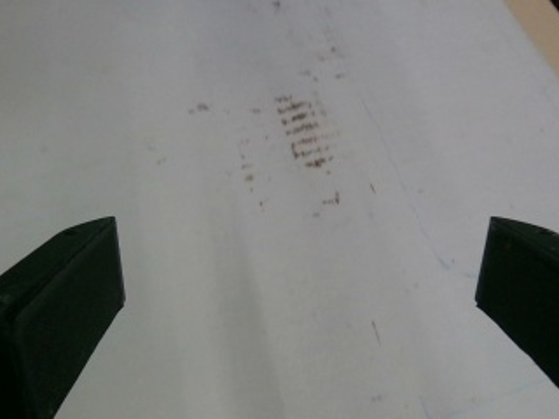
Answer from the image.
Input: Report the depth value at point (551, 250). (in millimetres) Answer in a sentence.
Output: Point (551, 250) sits about 77 mm away.
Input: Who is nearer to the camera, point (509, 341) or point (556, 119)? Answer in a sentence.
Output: Point (509, 341) is the nearer one.
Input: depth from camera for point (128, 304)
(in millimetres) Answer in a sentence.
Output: I'd estimate 242 mm.
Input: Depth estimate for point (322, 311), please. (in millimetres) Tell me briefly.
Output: Depth: 255 mm.
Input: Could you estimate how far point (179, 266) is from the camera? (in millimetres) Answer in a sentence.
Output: Its depth is about 256 mm.
